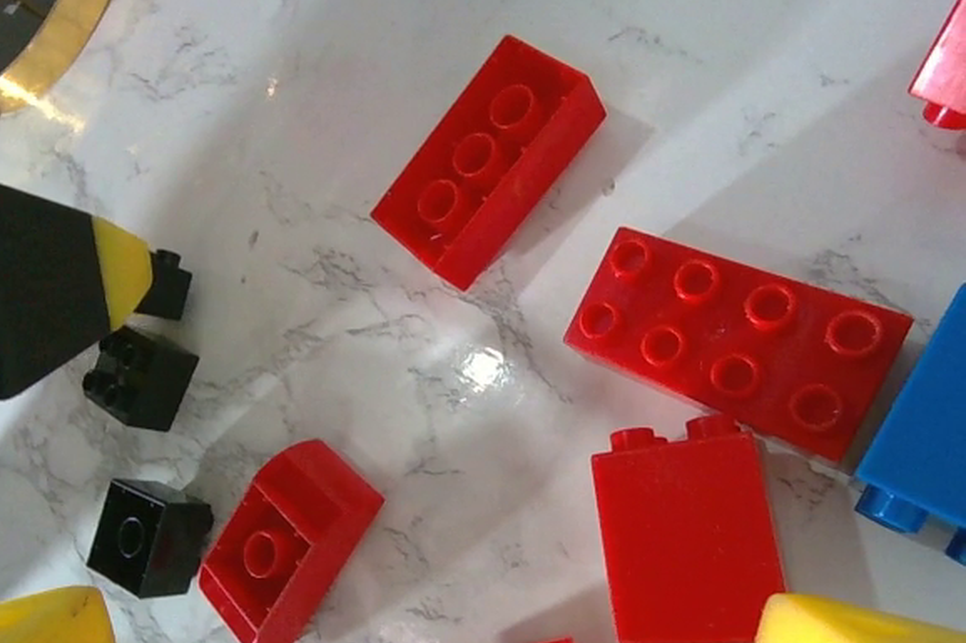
Moving sideways, through which edge could the blue lego located at (x=911, y=468) leave the frame only after the longer trip: left or right?
Answer:
left
Scanning the image column by column from right to left, which do you reach first, the round black-and-gold disc located at (x=14, y=32) or the blue lego located at (x=911, y=468)?
Answer:
the blue lego
Is it true that the round black-and-gold disc located at (x=14, y=32) is anywhere but the left half of the image?
Answer:
no
